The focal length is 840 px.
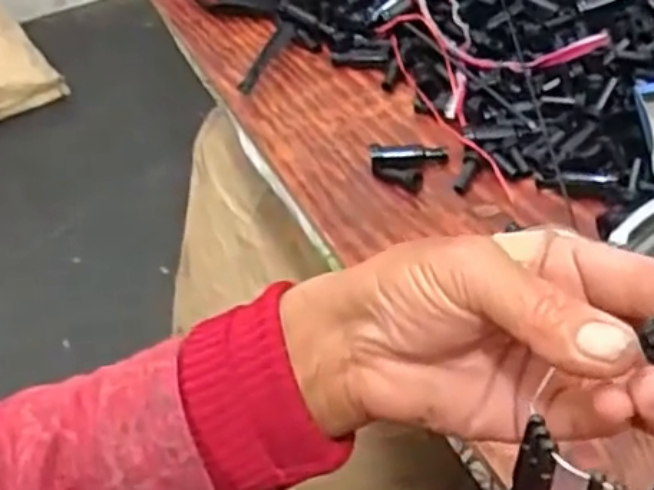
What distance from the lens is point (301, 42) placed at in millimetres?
913

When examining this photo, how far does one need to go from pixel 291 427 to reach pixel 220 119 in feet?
2.923

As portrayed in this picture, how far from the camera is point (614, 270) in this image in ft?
0.921

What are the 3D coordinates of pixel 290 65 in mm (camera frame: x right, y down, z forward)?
(-38, -194, 893)

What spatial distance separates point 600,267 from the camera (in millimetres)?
285

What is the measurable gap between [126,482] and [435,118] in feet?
1.631

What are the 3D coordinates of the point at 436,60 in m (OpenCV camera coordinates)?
(0.109, -0.182, 0.811)

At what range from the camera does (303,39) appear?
3.002 ft

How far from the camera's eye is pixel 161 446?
33.8 centimetres

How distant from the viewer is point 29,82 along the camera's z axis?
108.95 inches

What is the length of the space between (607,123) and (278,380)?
0.462 m

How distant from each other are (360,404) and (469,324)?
0.185 feet

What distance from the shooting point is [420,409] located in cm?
30.7

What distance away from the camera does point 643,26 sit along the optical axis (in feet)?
2.380

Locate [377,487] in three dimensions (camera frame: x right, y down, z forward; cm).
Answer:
(7.4, 32.8, 119.1)

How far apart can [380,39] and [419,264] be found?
0.612m

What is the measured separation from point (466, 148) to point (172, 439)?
0.440m

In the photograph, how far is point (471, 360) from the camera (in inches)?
12.03
